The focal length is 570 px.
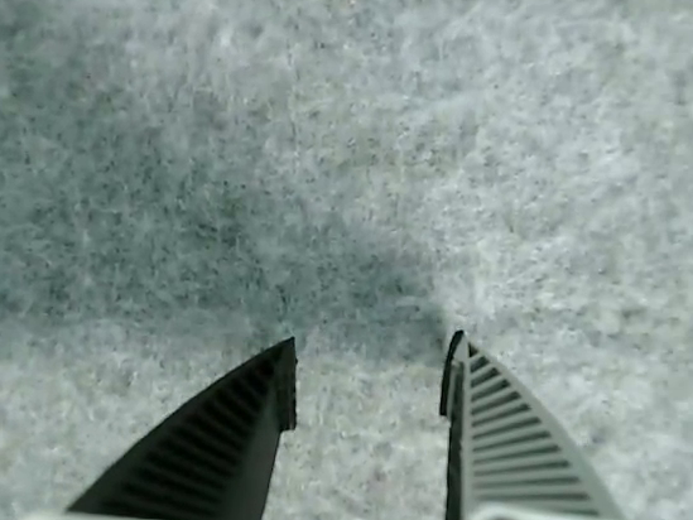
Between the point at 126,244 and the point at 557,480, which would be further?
the point at 126,244

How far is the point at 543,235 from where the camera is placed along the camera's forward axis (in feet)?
0.404

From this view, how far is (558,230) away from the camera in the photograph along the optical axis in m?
0.123

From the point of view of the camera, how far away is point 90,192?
0.393 feet

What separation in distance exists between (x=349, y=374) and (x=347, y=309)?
0.049ft

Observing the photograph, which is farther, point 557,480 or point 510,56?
point 510,56

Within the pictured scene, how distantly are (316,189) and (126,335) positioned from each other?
0.053 metres

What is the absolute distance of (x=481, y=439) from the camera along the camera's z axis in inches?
3.62

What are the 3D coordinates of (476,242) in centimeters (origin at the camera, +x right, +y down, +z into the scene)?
(2.8, -0.4, 12.3)

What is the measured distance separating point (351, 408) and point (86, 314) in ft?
0.207

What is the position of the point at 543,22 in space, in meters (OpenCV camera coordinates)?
(0.038, -0.047, 0.115)

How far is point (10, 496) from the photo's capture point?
0.133 meters

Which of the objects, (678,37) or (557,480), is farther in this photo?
(678,37)

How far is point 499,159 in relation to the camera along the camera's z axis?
0.394 feet

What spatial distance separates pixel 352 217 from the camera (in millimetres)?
122

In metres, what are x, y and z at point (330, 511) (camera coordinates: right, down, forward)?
(-0.004, 0.060, 0.135)

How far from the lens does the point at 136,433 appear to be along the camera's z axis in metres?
0.130

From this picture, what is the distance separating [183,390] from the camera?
0.422 feet

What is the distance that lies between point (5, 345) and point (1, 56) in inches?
2.44

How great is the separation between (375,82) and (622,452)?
0.328 ft
